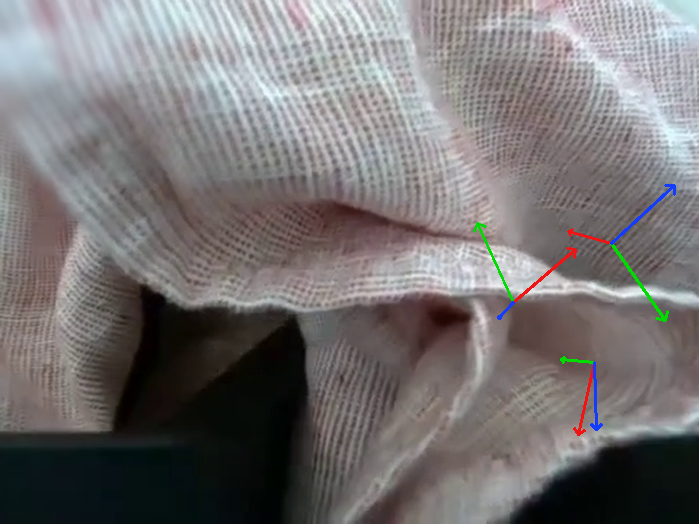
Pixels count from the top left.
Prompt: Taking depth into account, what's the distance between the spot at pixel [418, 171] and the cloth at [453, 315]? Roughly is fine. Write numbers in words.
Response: One inch.

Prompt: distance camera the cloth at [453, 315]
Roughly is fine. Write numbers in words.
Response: Three inches.

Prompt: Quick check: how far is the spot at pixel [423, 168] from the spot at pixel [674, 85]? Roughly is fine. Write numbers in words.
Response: Three inches.

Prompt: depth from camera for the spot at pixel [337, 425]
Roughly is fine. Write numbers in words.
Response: Three inches.

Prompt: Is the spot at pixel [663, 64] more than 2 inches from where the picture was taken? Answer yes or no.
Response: Yes.

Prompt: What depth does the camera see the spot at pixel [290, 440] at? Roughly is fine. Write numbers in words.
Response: Three inches.

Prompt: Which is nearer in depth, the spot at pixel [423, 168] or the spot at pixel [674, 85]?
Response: The spot at pixel [423, 168].

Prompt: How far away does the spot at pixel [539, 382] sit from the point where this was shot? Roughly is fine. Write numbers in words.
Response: Three inches.

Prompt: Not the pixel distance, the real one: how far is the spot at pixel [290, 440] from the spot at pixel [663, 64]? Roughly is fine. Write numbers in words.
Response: Four inches.

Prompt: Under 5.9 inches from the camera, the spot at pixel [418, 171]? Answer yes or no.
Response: Yes.

